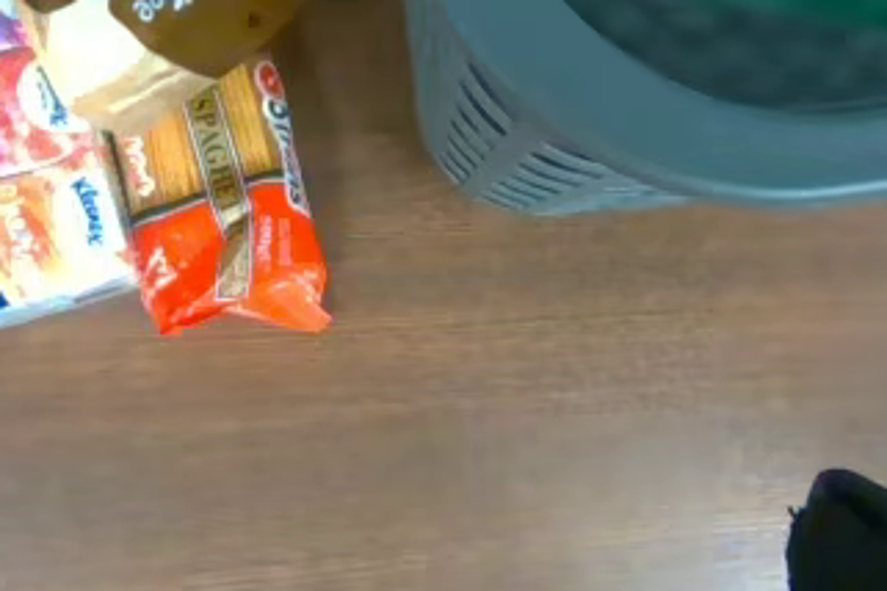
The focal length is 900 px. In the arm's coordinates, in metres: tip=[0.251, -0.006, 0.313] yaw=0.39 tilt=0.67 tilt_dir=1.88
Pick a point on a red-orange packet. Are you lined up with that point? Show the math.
Red-orange packet: at (227, 247)
Where the gripper would land if lowered vertically: (312, 434)
Offset right in the picture ≈ -0.039 m
Offset up in the picture ≈ 0.079 m
Picture right, in the arm's axes = (cos(yaw), sin(yaw)) = (cos(0.39), sin(0.39)) = (0.925, 0.380)
Picture up, in the arm's axes = (-sin(yaw), cos(yaw)) = (-0.380, 0.925)
Move = offset right · picture right + offset up · picture up = -0.039 · (0.925, 0.380) + 0.079 · (-0.380, 0.925) = (-0.066, 0.058) m
Goal = tip + move = (0.251, -0.006) + (-0.066, 0.058) = (0.185, 0.052) m
Length of the move = √((-0.066)² + 0.058²) = 0.088 m
Lined up (within 0.02 m)? 0.088 ≥ 0.02, so no
